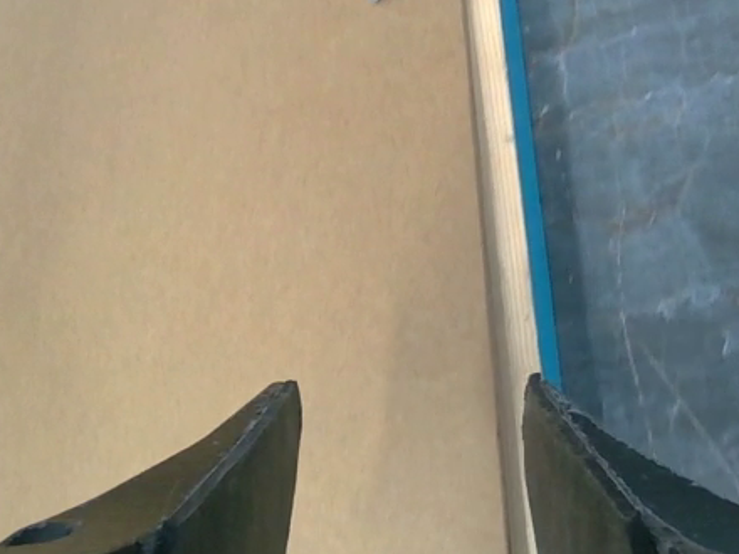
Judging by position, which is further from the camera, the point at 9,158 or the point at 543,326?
the point at 9,158

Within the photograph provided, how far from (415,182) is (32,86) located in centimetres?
19.1

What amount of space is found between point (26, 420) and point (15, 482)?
2.5cm

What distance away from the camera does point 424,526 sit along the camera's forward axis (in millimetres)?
204

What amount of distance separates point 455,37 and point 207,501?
0.164 meters

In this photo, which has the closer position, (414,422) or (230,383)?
(414,422)

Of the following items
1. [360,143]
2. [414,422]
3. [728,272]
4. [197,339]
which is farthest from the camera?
[197,339]

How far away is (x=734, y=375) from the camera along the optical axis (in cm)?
18.3

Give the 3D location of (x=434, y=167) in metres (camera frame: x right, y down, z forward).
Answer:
(0.020, -0.032, 0.217)

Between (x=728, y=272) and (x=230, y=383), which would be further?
(x=230, y=383)

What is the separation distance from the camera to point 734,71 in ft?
0.630

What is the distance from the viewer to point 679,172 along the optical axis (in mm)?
196

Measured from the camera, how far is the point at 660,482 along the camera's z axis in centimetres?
8.8

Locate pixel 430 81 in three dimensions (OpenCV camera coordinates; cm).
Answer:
(1.9, -5.8, 21.8)

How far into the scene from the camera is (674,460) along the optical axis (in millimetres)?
188

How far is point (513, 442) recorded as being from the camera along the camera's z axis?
191 millimetres

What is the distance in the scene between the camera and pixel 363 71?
0.238 m

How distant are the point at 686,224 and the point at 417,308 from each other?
79 mm

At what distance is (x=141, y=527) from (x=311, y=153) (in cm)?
18.2

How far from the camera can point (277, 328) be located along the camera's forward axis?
0.243 meters

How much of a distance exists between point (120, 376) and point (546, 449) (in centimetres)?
20.2

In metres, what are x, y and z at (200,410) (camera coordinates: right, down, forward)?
(-0.058, 0.046, 0.253)

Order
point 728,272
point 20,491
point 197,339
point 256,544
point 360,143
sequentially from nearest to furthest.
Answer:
point 256,544 → point 728,272 → point 360,143 → point 197,339 → point 20,491
